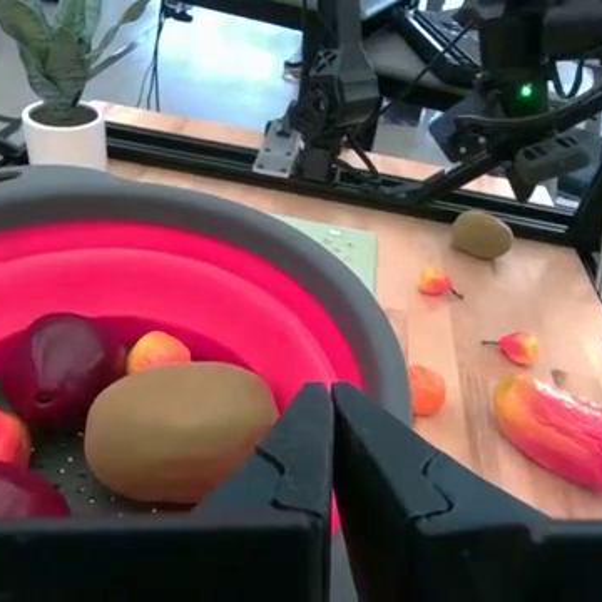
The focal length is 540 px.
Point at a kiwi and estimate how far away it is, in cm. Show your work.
Pixel: (181, 430)
Opposite edges: (180, 365), (180, 502)
Apparent span = 502 − 365 = 137 px
True span ≈ 4.7 cm
Distance = focal length × true span ÷ apparent span = 540 × 4.7 ÷ 137 = 18.5 cm
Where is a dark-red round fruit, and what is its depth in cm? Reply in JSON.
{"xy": [62, 362], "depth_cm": 20.6}
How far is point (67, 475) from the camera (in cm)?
20.0
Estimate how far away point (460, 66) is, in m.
0.963
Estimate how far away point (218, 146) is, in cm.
76.3
